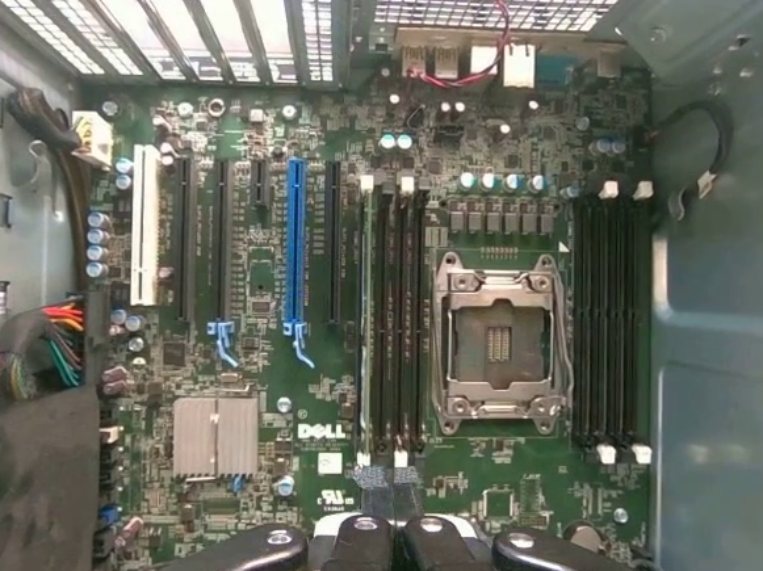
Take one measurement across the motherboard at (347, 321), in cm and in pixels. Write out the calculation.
Physical size ≈ 26.8 cm
Edge pixels: (112, 327), (586, 315)
Size in pixels = √((586 - 112)² + (327 - 315)²) = 474 px
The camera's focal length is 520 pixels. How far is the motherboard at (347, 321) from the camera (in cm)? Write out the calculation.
Distance from the camera = focal length · physical size / size in pixels = 520 · 26.8 / 474 = 29.4 cm
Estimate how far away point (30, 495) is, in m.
0.207
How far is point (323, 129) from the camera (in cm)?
29.9
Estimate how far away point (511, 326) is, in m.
0.299
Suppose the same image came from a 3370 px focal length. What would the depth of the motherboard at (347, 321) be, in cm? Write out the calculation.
Distance from the camera = focal length · physical size / size in pixels = 3370 · 26.8 / 474 = 190.5 cm
